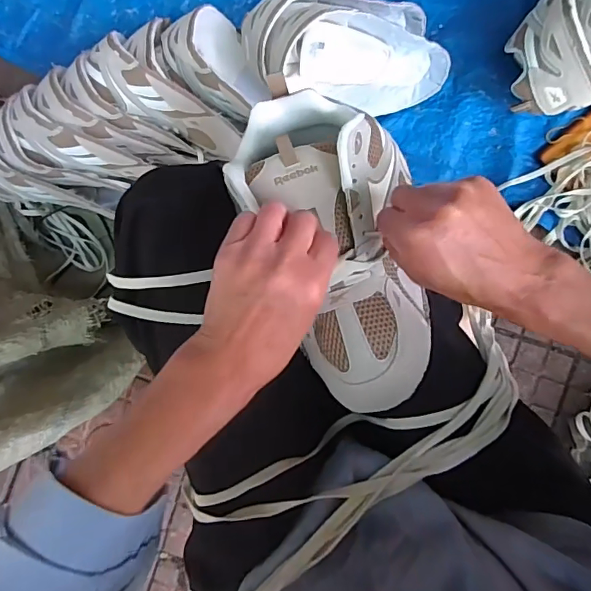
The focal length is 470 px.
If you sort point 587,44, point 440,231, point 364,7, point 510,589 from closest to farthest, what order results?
point 440,231
point 510,589
point 587,44
point 364,7

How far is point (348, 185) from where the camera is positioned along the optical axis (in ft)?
1.082

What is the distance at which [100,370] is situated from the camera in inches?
26.15

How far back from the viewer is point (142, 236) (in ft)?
1.155

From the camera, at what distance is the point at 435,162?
2.235 ft

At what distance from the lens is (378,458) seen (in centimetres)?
38.4

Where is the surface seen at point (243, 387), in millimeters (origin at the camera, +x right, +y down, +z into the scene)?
(-31, 51, 285)

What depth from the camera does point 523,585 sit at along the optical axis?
32.1 cm

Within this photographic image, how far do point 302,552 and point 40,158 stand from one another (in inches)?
21.91

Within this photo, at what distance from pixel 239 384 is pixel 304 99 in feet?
0.737

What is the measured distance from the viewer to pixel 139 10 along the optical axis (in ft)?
2.226

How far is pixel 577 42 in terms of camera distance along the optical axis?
518 millimetres

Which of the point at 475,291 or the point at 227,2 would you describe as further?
the point at 227,2

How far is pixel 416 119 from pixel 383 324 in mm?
445

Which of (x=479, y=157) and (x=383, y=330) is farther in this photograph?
(x=479, y=157)

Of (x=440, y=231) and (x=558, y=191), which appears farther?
(x=558, y=191)

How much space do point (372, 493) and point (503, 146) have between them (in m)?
0.521

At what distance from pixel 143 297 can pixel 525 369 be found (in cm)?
59.1

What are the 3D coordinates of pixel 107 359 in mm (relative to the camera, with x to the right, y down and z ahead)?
(-264, 83, 669)

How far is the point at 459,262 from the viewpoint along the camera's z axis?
0.274 metres

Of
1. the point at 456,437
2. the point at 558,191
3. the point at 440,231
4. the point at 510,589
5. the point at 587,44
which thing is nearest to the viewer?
the point at 440,231

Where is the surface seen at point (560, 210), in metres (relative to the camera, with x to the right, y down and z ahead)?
(0.366, -0.122, 0.652)

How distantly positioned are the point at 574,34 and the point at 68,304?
27.44 inches
